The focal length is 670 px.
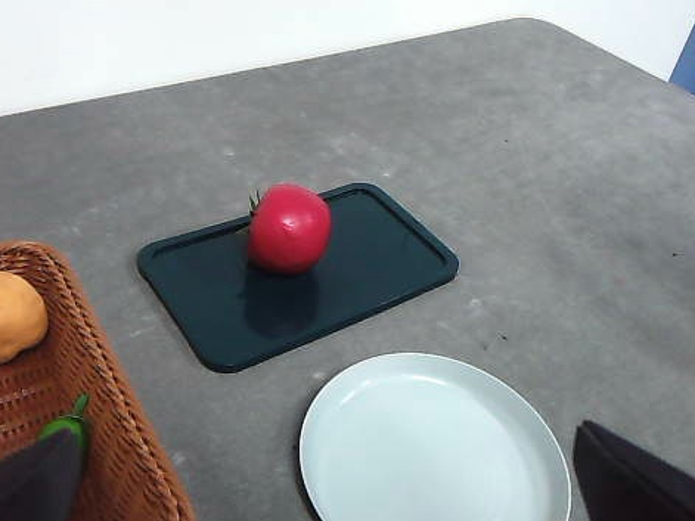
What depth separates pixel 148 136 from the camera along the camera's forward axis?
752 mm

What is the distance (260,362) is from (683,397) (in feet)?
1.150

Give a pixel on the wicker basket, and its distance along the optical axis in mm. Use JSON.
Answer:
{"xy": [129, 489], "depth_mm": 388}

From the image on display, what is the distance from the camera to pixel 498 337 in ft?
1.922

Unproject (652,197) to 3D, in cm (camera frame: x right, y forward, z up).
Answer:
(35.5, 79.6, 7.3)

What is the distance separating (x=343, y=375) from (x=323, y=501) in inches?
3.99

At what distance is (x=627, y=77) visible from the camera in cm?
105.2

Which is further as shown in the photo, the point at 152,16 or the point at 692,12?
the point at 692,12

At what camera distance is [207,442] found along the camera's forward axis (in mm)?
465

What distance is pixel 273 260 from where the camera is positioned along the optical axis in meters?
0.584

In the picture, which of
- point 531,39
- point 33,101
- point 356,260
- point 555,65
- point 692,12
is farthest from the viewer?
point 692,12

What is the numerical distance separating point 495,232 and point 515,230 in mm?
24

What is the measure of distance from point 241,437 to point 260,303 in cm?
13.4

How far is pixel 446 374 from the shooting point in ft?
1.731

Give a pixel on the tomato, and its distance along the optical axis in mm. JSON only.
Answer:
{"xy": [291, 228], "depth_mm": 572}

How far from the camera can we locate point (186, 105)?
81.5 centimetres

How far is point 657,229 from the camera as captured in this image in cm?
74.5

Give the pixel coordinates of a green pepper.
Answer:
[74, 422]

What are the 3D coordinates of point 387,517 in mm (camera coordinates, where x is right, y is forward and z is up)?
(26, 436, -169)

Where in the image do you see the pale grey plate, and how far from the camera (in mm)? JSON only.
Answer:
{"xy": [436, 473], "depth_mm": 467}

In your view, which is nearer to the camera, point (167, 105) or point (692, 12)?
point (167, 105)

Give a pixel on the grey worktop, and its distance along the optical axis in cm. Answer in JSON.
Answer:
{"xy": [555, 149], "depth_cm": 85.4}

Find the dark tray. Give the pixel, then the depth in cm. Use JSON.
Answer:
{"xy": [356, 272], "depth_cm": 62.0}
